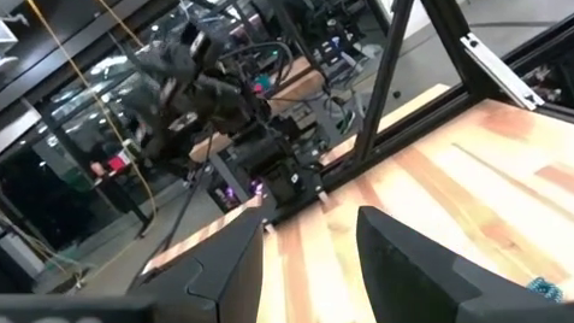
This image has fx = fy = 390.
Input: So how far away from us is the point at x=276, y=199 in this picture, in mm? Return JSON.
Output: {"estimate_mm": 700}
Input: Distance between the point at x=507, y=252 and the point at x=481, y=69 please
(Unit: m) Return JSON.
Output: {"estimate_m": 0.353}
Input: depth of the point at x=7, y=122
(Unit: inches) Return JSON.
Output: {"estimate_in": 165.5}
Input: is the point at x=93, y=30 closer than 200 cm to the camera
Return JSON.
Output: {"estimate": false}
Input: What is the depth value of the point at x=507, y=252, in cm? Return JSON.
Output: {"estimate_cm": 36.7}
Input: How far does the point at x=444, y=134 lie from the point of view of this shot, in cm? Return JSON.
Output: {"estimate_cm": 63.2}
